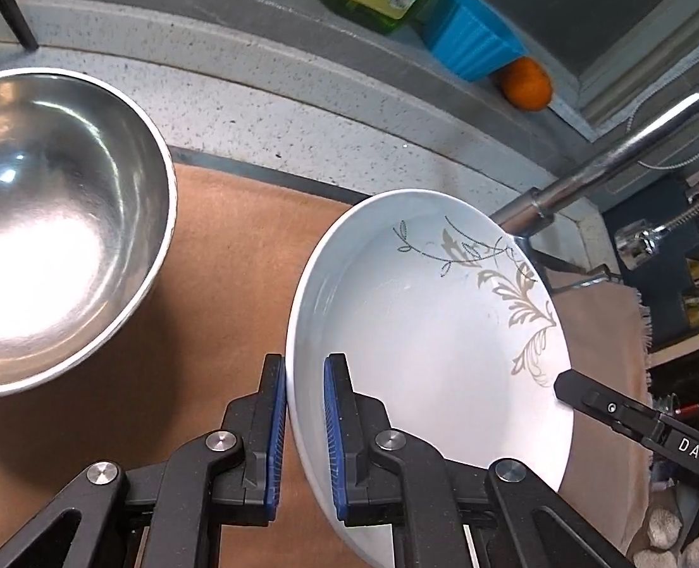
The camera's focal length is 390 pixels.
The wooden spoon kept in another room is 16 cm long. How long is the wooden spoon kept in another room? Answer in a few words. 16 cm
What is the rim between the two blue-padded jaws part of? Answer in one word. Plate
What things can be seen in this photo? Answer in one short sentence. There is a metal bowl, a white dish with a leaf pattern, a brown cloth, a blue cup, an orange round object, a metal pipe and black grippers.
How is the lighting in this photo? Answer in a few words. Indoor light with bright reflections
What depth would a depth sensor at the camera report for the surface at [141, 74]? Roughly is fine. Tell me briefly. Approximately 26 centimetres.
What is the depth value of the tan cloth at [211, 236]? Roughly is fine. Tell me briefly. 21 centimetres, roughly.
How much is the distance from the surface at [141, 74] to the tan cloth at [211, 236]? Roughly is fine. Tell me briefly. About 19 centimetres apart.
